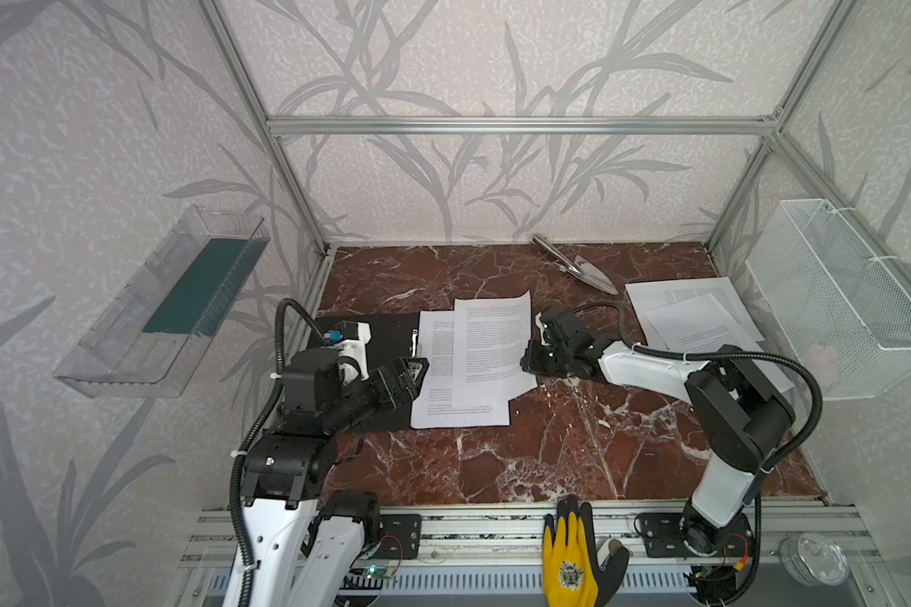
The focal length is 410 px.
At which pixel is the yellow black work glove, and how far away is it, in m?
(575, 580), 0.695 m
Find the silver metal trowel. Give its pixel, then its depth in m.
(577, 266), 1.177 m
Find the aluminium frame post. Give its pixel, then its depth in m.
(310, 221), 1.174 m
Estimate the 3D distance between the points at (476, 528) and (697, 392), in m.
0.514
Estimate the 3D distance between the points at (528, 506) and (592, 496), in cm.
12.6
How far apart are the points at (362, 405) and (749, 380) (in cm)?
51.2
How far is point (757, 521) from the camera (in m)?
0.753
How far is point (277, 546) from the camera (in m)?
0.421
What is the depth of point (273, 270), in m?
1.038
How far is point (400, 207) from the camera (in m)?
1.177
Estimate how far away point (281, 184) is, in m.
1.061
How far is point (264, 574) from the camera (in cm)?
41.1
